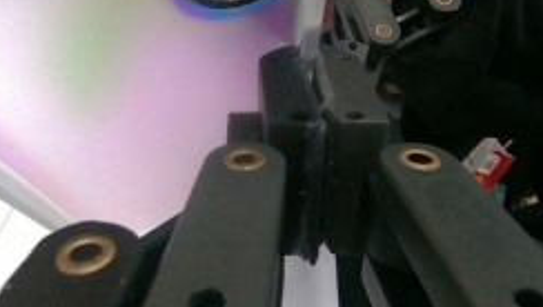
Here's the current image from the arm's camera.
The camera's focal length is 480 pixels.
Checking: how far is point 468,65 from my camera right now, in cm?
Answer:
Point 468,65 has a depth from the camera of 31.6cm.
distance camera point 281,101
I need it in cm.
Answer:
The camera sees point 281,101 at a depth of 9.6cm.
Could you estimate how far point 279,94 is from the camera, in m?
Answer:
Measured from the camera, point 279,94 is 0.098m away.
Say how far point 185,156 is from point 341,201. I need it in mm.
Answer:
The segment joining point 185,156 and point 341,201 has a length of 107mm.
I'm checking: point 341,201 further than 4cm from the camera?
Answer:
Yep
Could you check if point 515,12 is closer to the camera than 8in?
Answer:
Nope
